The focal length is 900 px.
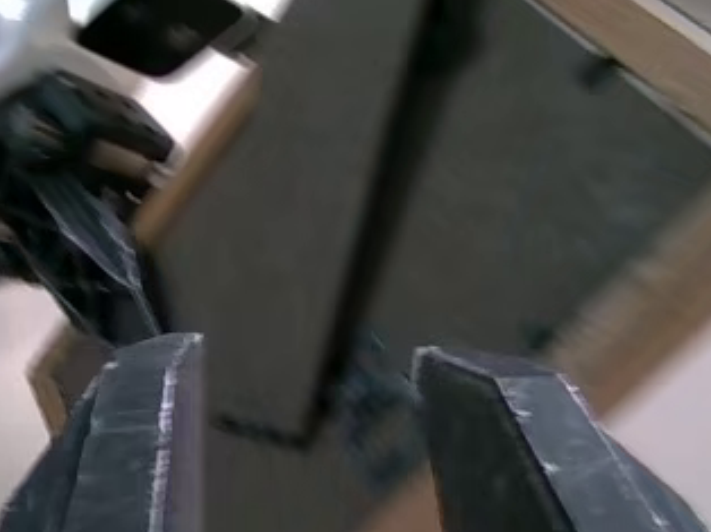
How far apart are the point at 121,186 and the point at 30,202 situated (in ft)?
0.096

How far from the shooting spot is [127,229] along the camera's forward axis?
0.238 meters

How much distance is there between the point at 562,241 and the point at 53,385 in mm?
151

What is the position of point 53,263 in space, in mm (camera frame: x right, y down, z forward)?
(-80, -1, 230)

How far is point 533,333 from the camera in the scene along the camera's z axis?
155 millimetres

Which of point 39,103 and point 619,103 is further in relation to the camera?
point 39,103

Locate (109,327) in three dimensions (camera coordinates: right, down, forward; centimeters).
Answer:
(-6.2, 1.5, 22.2)

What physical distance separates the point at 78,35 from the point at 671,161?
16.1cm

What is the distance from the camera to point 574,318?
15.1cm

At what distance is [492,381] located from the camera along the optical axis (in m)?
0.085

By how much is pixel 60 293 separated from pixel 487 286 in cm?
11.7

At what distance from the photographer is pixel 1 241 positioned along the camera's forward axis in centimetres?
24.4

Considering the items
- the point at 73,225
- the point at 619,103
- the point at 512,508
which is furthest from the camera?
the point at 73,225

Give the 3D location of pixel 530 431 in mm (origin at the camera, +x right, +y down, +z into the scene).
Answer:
(15, 14, 77)

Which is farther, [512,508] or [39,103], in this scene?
[39,103]

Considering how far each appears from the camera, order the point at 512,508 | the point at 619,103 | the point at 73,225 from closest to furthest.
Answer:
the point at 512,508, the point at 619,103, the point at 73,225

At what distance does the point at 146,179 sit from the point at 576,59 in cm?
13.8

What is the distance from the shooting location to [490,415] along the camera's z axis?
0.269 ft

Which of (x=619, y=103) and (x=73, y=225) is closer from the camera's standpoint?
(x=619, y=103)

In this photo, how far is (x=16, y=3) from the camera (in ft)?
0.993

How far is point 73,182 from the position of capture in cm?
24.2

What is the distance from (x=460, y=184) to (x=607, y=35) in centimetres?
3.6

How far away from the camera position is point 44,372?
0.246m
